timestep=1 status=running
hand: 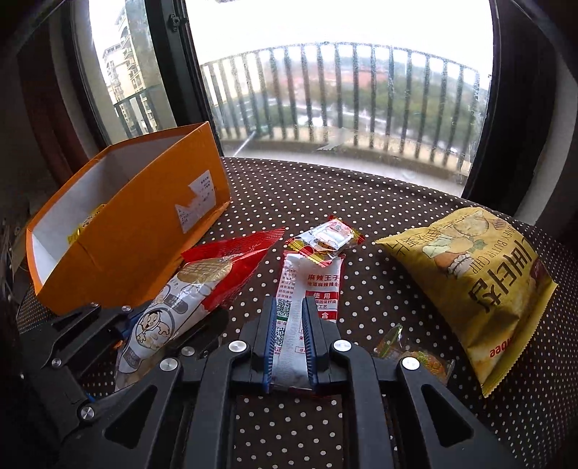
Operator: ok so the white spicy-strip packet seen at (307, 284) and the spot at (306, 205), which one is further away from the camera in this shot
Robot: the spot at (306, 205)
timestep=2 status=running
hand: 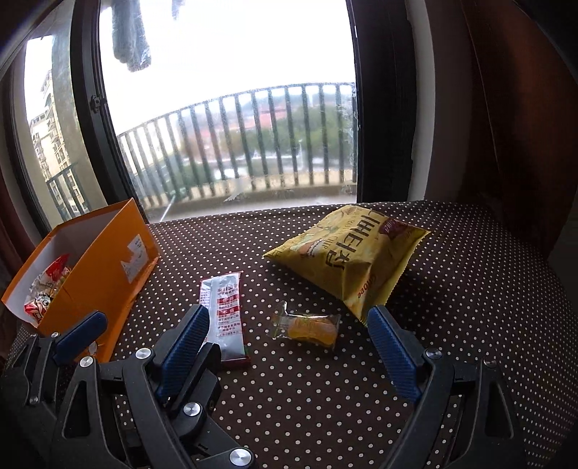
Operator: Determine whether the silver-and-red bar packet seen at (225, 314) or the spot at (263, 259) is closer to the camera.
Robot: the silver-and-red bar packet seen at (225, 314)
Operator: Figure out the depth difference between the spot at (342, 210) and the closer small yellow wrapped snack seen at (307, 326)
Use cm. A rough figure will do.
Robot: roughly 9 cm
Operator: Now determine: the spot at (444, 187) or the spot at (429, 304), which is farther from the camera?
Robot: the spot at (444, 187)
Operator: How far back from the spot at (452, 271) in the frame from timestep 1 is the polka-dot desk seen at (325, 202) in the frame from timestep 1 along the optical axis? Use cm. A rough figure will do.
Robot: roughly 14 cm
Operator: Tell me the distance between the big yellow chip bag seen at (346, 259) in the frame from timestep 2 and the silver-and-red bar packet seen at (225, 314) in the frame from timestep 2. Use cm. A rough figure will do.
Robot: roughly 14 cm
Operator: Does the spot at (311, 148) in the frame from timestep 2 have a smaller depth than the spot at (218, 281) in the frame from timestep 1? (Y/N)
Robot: N
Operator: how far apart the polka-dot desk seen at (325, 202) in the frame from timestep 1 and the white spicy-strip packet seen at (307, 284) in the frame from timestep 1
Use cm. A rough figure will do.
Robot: roughly 13 cm
